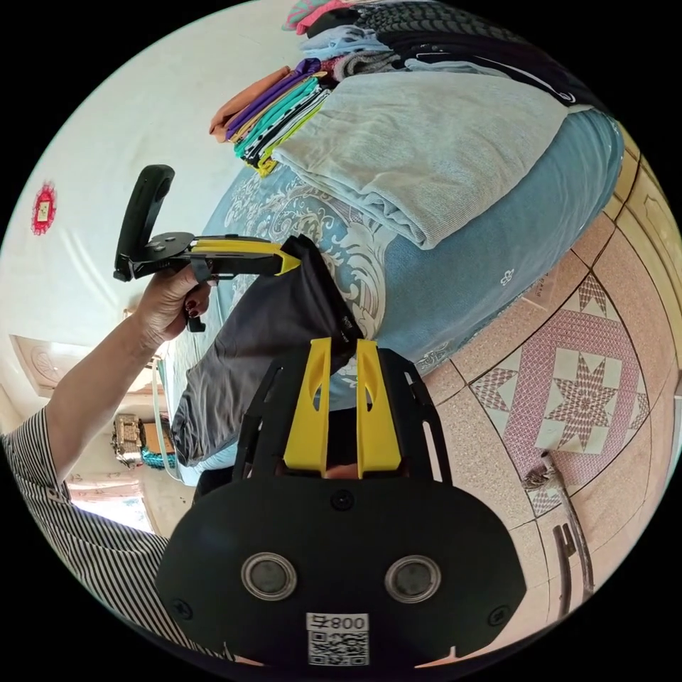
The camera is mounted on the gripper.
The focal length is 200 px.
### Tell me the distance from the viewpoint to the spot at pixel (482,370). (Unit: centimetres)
67.9 cm.

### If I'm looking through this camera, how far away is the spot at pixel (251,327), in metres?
0.356 m.

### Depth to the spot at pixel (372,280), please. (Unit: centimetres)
22.8 cm.

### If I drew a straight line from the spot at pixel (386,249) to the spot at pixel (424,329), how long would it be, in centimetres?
11.1 cm.

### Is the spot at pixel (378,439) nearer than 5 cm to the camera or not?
No.

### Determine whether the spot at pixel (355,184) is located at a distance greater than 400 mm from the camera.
No.

